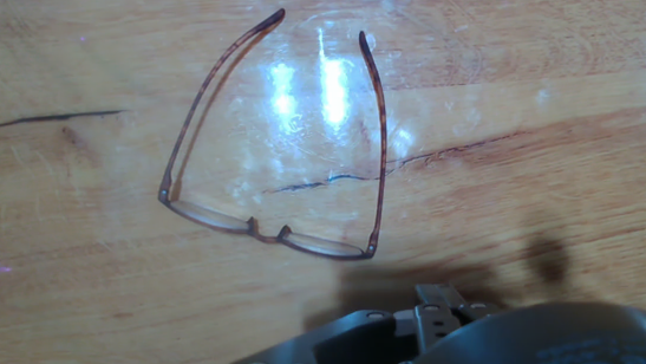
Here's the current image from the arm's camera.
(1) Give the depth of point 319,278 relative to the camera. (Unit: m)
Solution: Roughly 0.340 m from the viewpoint.
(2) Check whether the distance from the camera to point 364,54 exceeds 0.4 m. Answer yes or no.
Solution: No
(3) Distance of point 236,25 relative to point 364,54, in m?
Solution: They're about 0.083 m apart.
